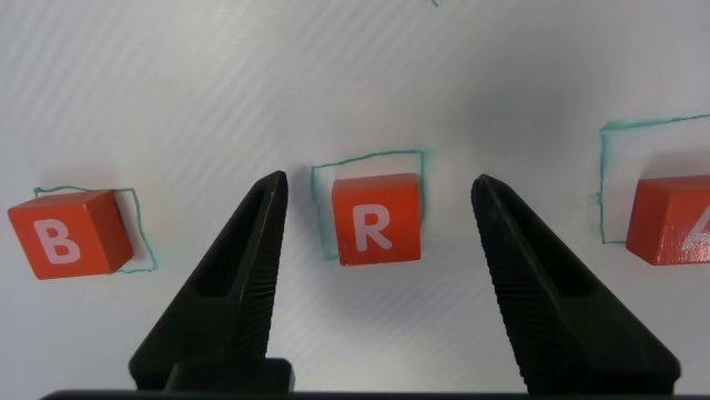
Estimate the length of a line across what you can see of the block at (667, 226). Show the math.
Real size ≈ 3.1 cm
Endpoints: (667, 178), (667, 265)
Apparent size = 265 - 178 = 87 px
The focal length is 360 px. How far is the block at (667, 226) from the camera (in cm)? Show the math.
Depth = focal length × real size / apparent size = 360 × 3.1 / 87 = 12.8 cm
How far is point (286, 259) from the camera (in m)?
0.147
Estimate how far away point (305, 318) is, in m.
0.157
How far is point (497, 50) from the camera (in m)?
0.120
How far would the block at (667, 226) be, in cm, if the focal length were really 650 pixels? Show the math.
Depth = focal length × real size / apparent size = 650 × 3.1 / 87 = 23.2 cm
